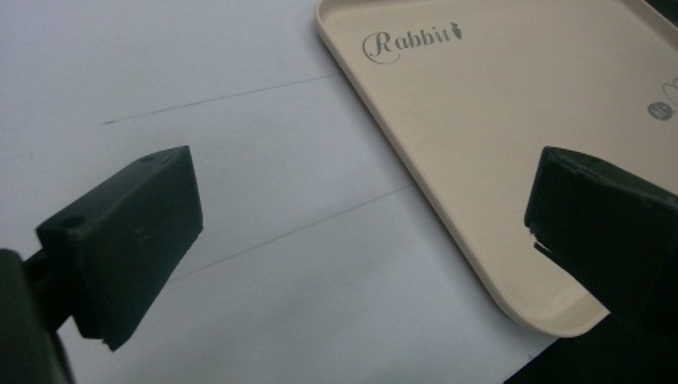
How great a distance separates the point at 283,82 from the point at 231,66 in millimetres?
32

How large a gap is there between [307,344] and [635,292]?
114 mm

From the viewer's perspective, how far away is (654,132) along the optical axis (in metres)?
0.274

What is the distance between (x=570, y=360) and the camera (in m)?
0.170

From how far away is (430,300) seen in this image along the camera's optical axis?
168 millimetres

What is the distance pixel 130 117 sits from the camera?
174 mm

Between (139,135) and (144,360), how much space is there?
0.342 feet

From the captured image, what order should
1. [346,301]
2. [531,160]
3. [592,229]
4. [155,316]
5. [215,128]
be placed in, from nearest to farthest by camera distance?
[592,229] < [155,316] < [346,301] < [215,128] < [531,160]

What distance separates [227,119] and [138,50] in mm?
68

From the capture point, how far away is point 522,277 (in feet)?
0.611

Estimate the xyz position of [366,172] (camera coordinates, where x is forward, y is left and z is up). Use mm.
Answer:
(195, -17, 11)

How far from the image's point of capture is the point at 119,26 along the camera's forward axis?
0.201 meters

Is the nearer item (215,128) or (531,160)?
(215,128)

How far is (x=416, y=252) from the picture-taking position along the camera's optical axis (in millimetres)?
179

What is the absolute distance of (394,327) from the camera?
0.157 m

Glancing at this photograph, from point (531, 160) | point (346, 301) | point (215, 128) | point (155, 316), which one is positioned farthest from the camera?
point (531, 160)

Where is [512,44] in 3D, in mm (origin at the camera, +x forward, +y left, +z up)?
(285, -145, 122)

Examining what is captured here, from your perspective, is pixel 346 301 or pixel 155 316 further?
pixel 346 301

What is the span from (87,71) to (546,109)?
297mm

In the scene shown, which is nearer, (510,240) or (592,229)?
(592,229)

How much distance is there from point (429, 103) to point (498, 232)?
94 millimetres

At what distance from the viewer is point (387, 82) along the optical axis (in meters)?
0.229

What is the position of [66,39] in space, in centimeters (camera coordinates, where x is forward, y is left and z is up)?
(18.7, 14.8, 8.3)
